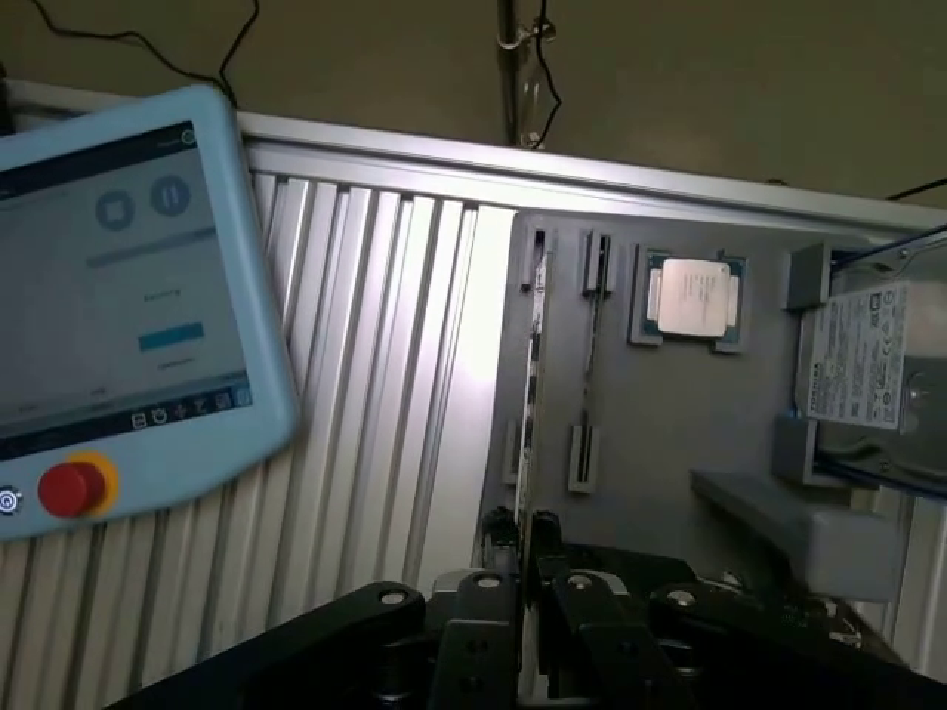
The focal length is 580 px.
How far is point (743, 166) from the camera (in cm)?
118.9
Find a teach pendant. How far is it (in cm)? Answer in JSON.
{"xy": [120, 296], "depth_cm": 32.8}
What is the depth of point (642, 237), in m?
0.339
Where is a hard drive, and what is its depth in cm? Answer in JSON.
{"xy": [872, 355], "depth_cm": 25.8}
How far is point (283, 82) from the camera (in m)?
1.229
